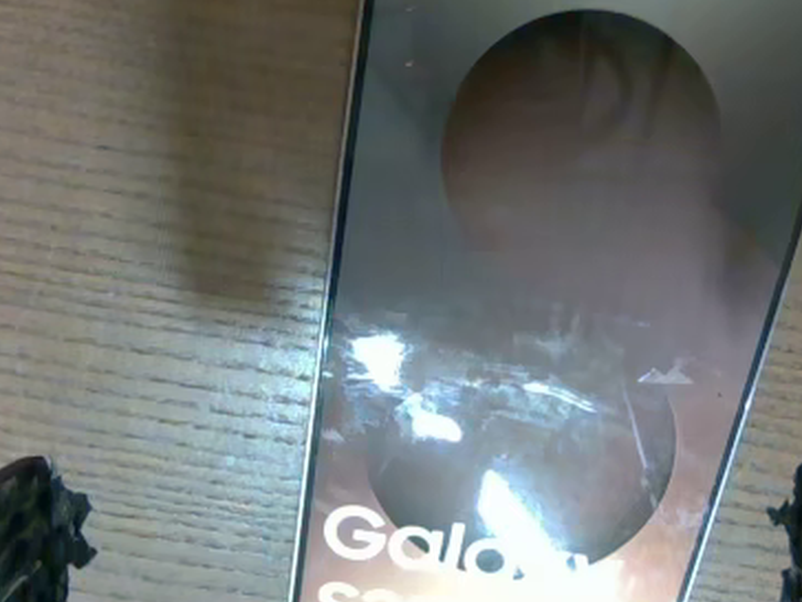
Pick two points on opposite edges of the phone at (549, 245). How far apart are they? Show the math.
True size ≈ 7.7 cm
Endpoints: (336, 219), (785, 274)
Apparent size = √((785 − 336)² + (274 − 219)²) = 452 px
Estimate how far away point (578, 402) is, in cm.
12.9
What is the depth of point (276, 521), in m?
0.148
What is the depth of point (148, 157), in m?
0.128
